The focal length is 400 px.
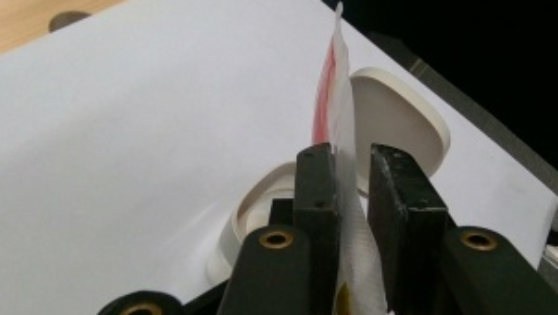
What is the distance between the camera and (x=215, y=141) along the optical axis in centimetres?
36.9

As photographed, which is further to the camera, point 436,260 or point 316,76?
point 316,76

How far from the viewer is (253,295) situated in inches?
2.40

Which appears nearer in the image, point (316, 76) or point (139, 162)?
point (139, 162)

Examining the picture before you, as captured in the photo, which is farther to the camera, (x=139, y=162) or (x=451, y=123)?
(x=451, y=123)

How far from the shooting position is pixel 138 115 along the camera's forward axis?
36.0 centimetres

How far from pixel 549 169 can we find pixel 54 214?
4.982 feet

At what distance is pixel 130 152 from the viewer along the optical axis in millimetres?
340

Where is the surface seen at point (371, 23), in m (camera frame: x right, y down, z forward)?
(0.289, -0.416, 1.240)

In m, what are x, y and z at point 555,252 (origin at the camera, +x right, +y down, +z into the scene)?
(0.956, 0.330, 1.301)

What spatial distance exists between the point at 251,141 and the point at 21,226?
0.615 ft

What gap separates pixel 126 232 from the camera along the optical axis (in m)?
0.31

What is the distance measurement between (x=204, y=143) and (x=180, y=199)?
58mm

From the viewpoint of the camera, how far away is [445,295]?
0.241 feet

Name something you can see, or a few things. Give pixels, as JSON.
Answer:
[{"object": "food bag", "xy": [336, 117]}]

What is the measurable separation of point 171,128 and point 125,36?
0.363ft

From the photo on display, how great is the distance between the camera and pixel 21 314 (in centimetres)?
26.4

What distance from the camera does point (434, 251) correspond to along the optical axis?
0.08m
